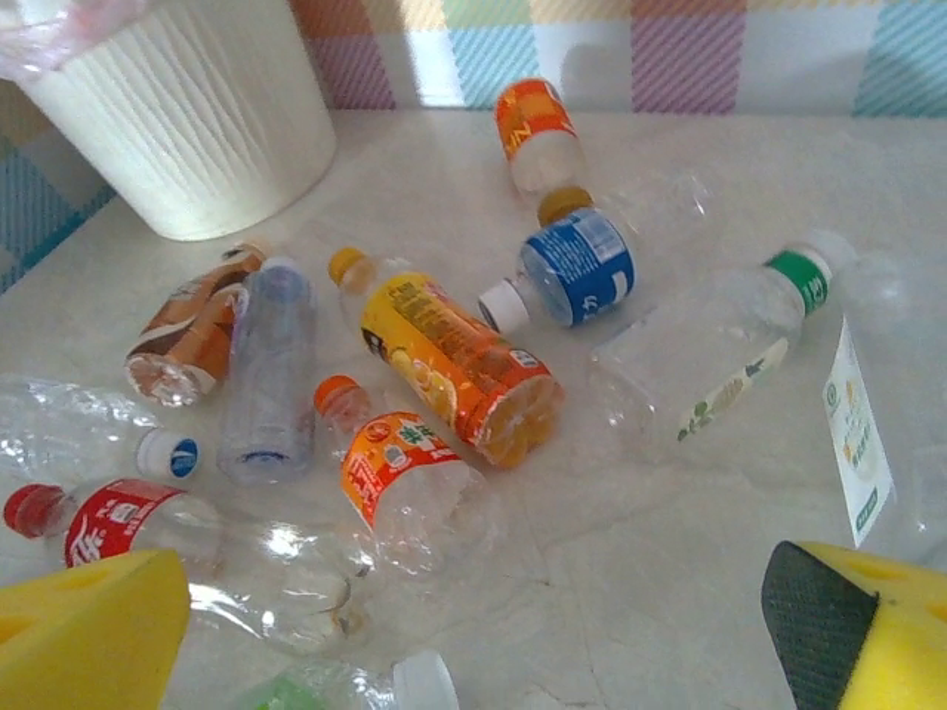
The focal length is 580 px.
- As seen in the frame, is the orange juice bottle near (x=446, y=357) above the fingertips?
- Yes.
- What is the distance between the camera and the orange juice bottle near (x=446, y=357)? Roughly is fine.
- Approximately 31 centimetres.
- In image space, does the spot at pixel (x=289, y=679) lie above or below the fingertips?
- The spot at pixel (x=289, y=679) appears below the fingertips in the shot.
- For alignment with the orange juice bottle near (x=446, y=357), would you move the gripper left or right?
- Left.
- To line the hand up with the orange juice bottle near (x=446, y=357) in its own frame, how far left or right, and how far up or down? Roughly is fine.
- Left 1 centimetre, then down 7 centimetres.
